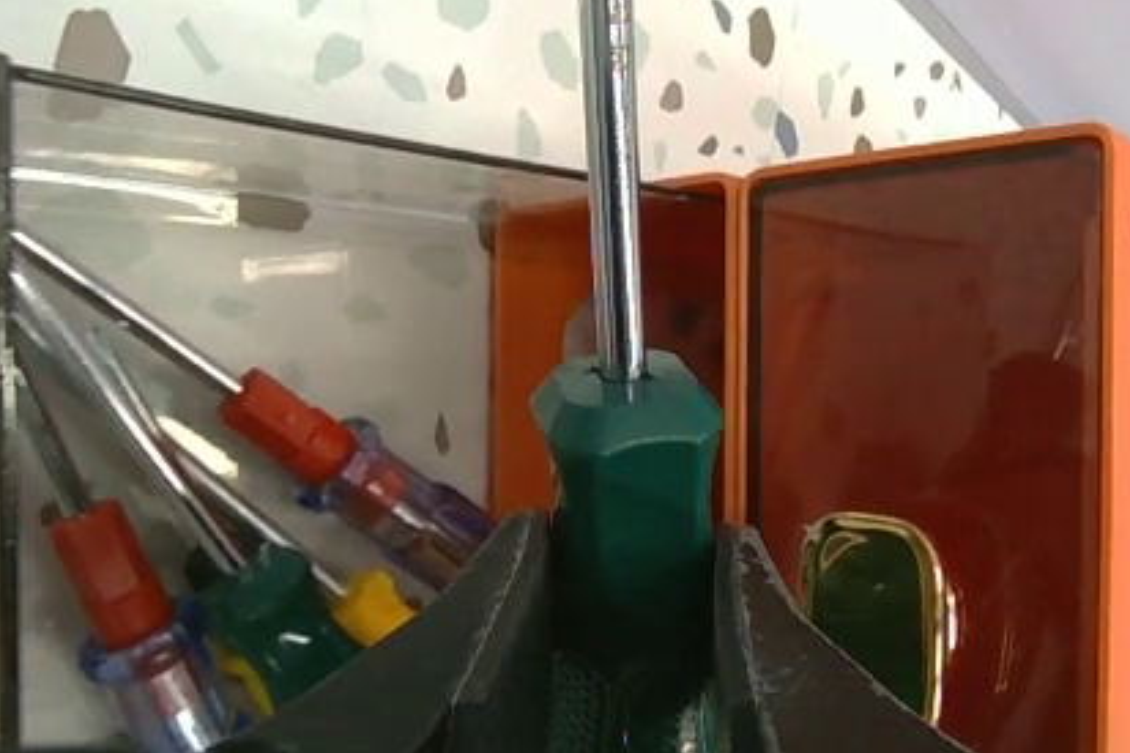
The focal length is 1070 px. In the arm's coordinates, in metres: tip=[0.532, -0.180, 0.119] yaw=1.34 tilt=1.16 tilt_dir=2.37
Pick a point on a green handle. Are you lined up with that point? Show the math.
Green handle: pixel (266, 609)
Spot straight below the gripper: (295, 515)
Error right in the picture ≈ -0.011 m
Error up in the picture ≈ -0.015 m
Picture right, in the arm's axes = (cos(yaw), sin(yaw)) = (cos(1.34), sin(1.34)) = (0.229, 0.973)
Picture up, in the arm's axes = (-sin(yaw), cos(yaw)) = (-0.973, 0.229)
Move = error right × picture right + error up × picture up = -0.011 × (0.229, 0.973) + (-0.015) × (-0.973, 0.229) = (0.012, -0.014) m
New position = tip + move = (0.532, -0.180) + (0.012, -0.014) = (0.544, -0.194) m
Length of the move = √(0.012² + (-0.014)²) = 0.018 m
Lined up (within 0.02 m)? 0.018 < 0.02, so yes
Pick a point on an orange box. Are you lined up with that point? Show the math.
Orange box: pixel (1038, 349)
Spot straight below the gripper: (295, 515)
Error right in the picture ≈ 0.055 m
Error up in the picture ≈ 0.031 m
Picture right, in the arm's axes = (cos(yaw), sin(yaw)) = (cos(1.34), sin(1.34)) = (0.229, 0.973)
Picture up, in the arm's axes = (-sin(yaw), cos(yaw)) = (-0.973, 0.229)
Move = error right × picture right + error up × picture up = 0.055 × (0.229, 0.973) + 0.031 × (-0.973, 0.229) = (-0.018, 0.061) m
New position = tip + move = (0.532, -0.180) + (-0.018, 0.061) = (0.514, -0.119) m
Length of the move = √((-0.018)² + 0.061²) = 0.064 m
Lined up (within 0.02 m)? 0.064 ≥ 0.02, so no
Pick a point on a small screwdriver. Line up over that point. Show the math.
Small screwdriver: pixel (422, 521)
Spot straight below the gripper: (295, 515)
Error right in the picture ≈ 0.022 m
Error up in the picture ≈ -0.001 m
Picture right, in the arm's axes = (cos(yaw), sin(yaw)) = (cos(1.34), sin(1.34)) = (0.229, 0.973)
Picture up, in the arm's axes = (-sin(yaw), cos(yaw)) = (-0.973, 0.229)
Move = error right × picture right + error up × picture up = 0.022 × (0.229, 0.973) + (-0.001) × (-0.973, 0.229) = (0.006, 0.021) m
New position = tip + move = (0.532, -0.180) + (0.006, 0.021) = (0.538, -0.159) m
Length of the move = √(0.006² + 0.021²) = 0.022 m
Lined up to begin with (within 0.02 m)? 0.022 ≥ 0.02, so no
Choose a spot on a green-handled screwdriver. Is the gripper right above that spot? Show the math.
Green-handled screwdriver: pixel (630, 425)
Spot straight below the gripper: (295, 515)
Error right in the picture ≈ -0.015 m (as if seen from straight overhead; perspective puts the point's pixel right of the landing spot)
Error up in the picture ≈ 0.017 m
Picture right, in the arm's axes = (cos(yaw), sin(yaw)) = (cos(1.34), sin(1.34)) = (0.229, 0.973)
Picture up, in the arm's axes = (-sin(yaw), cos(yaw)) = (-0.973, 0.229)
Move = error right × picture right + error up × picture up = -0.015 × (0.229, 0.973) + 0.017 × (-0.973, 0.229) = (-0.020, -0.011) m
New position = tip + move = (0.532, -0.180) + (-0.020, -0.011) = (0.512, -0.191) m
Length of the move = √((-0.020)² + (-0.011)²) = 0.023 m
Lined up (within 0.02 m)? 0.023 ≥ 0.02, so no
